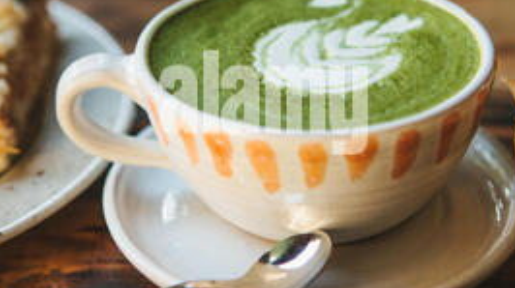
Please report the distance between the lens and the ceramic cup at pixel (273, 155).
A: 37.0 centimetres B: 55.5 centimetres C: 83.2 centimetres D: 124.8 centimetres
A

